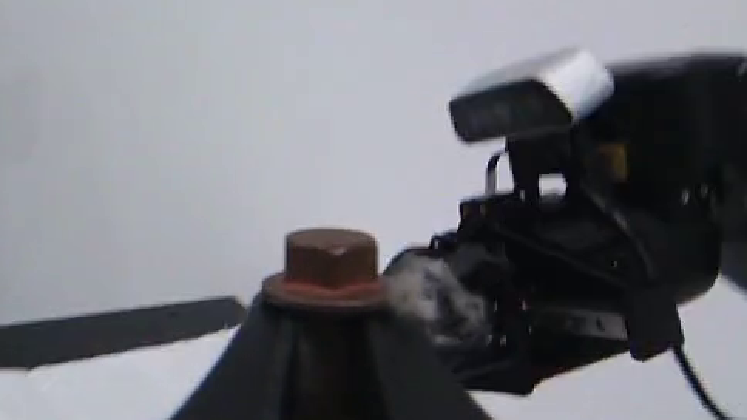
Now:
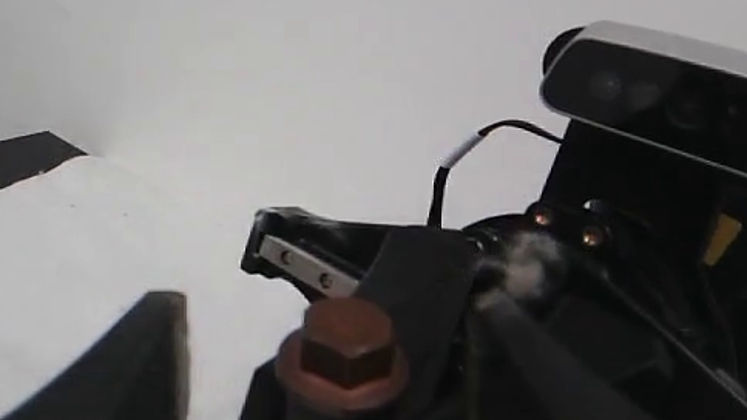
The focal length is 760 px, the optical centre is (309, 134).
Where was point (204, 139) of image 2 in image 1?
hidden
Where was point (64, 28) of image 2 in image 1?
[257, 207]
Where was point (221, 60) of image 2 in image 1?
[387, 238]
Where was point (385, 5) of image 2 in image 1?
hidden
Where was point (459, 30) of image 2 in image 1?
hidden
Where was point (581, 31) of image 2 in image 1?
moved
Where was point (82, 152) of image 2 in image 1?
hidden
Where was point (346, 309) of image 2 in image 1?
moved
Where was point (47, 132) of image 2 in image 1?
[234, 296]
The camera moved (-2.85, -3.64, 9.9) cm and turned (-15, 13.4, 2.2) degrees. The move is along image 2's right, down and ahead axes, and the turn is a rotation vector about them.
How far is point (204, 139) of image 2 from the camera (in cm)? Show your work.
In image 1: hidden, so can't triangulate
Depth ≈ 82.0 cm
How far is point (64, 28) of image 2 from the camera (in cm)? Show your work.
In image 1: (257, 207)
Lens distortion: small
With the camera's turn undone = (257, 207) rotated by (15, -13.4, -2.2) degrees = (69, 10)
Parallax in y = 10 − 28 = -18 px
Pixels from centre = 10 − 134 = -124 px
Depth = (focal length × move down − pixels from centre × move ahead) ÷ parallax = (760 × (-3.64) − (-124) × 9.9) ÷ (-18) = (-2766.4 − (-1227.6)) ÷ (-18) = -1538.8 ÷ (-18) = 85.5 cm
